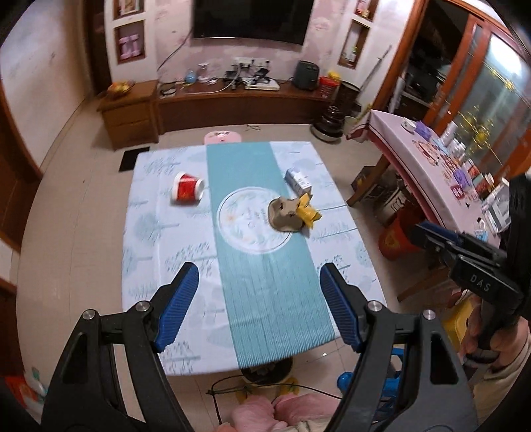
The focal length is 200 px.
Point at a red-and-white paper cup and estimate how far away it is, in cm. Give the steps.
Location: (189, 188)
Edge pixels: (185, 201), (191, 175)
Span in the image = sqrt((191 - 185)^2 + (201 - 175)^2) = 27 px
Actual span ≈ 7.0 cm
Depth = focal length * actual span / span in the image = 200 * 7.0 / 27 = 51.9 cm
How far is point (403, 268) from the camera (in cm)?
123.7
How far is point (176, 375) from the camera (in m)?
0.29
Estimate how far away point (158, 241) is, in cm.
45.5
